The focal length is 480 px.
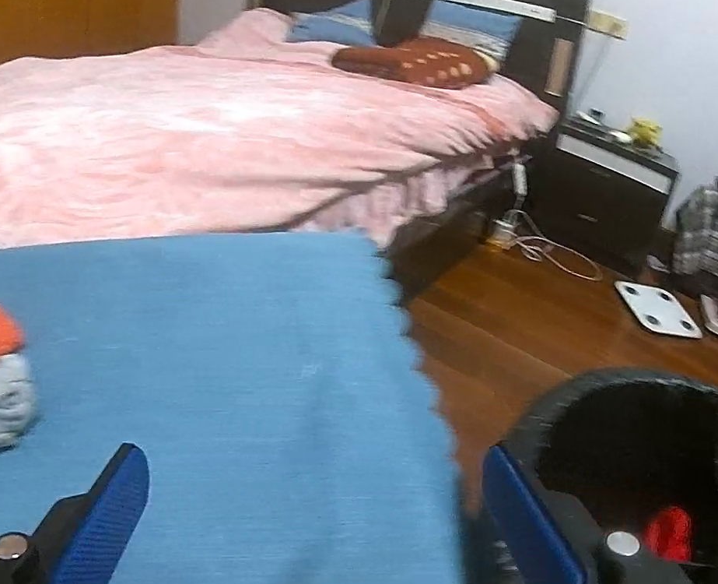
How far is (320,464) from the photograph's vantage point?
24.7cm

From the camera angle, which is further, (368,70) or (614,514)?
(368,70)

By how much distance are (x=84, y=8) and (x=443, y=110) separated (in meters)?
2.673

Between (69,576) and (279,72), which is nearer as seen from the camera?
(69,576)

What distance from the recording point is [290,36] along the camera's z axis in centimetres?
204.8

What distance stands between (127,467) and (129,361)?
8.71 inches

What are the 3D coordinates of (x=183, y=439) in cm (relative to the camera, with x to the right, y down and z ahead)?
(-9.8, 8.3, 24.6)

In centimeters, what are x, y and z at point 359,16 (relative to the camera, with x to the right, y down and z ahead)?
(3.2, -137.4, 210.4)

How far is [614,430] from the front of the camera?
0.313 metres

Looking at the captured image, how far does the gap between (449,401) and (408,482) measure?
2.618 feet

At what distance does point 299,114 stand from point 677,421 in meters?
0.766

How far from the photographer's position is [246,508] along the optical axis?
216mm

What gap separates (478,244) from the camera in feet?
5.364

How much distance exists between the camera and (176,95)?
3.007 ft

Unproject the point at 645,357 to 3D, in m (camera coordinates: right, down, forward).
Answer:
(0.862, 0.183, 1.234)

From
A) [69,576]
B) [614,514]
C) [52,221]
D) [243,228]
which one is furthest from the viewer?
[243,228]

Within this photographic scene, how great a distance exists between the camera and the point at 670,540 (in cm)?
28.4

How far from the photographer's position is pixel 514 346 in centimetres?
120.7

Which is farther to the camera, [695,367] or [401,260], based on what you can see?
[695,367]

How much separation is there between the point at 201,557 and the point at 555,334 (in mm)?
1261

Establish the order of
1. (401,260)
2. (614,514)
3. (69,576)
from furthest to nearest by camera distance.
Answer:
(401,260), (614,514), (69,576)

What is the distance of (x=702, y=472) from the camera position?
1.029 ft

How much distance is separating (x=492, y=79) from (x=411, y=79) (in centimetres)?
55.2
